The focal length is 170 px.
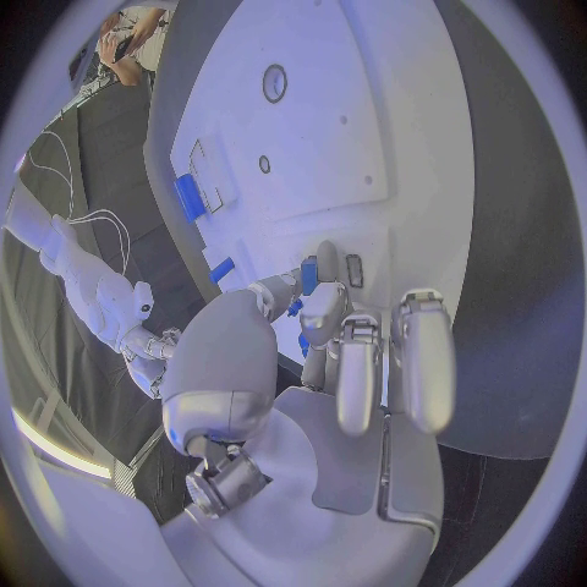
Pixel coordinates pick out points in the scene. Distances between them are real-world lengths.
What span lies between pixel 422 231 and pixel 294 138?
96 millimetres

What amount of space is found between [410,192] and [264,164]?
109mm

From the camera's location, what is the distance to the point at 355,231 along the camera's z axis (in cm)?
10.6

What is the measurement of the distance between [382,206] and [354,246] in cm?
3.0

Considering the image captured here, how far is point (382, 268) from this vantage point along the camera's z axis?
0.105m

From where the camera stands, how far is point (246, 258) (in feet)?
0.723

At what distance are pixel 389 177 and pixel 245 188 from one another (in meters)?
0.136

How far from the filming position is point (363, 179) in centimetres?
8.3

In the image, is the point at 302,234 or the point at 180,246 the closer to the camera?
the point at 302,234

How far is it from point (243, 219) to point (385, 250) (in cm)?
15.6

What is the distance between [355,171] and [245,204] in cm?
12.6

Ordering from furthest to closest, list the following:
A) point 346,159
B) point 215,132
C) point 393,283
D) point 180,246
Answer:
point 180,246 → point 215,132 → point 393,283 → point 346,159

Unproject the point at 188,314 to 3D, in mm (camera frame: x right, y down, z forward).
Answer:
(-789, 115, 1060)

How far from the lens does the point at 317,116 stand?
0.254 feet

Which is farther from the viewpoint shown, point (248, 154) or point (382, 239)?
point (248, 154)

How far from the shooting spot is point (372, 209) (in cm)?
9.5

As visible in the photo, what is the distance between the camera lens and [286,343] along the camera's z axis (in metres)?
0.299

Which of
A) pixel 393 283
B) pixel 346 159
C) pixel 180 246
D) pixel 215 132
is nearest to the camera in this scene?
pixel 346 159

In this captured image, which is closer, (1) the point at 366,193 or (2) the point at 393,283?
(1) the point at 366,193

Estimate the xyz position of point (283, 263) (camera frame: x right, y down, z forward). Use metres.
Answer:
(-0.014, -0.027, 0.174)

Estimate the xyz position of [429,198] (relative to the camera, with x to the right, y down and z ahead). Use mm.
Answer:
(75, -44, 69)

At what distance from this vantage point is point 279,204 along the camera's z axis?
0.434ft

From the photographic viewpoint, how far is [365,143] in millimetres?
72
